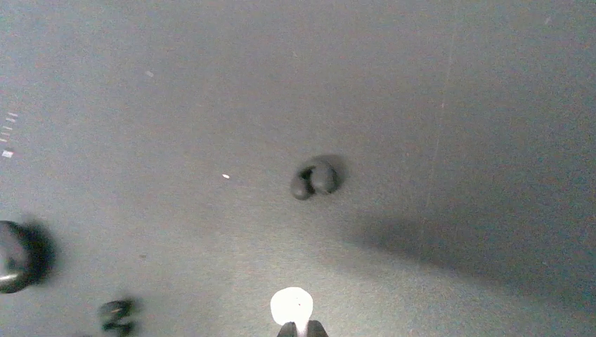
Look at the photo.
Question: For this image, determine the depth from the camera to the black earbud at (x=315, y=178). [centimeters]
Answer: 16

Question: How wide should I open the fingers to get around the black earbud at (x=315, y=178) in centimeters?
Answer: 3

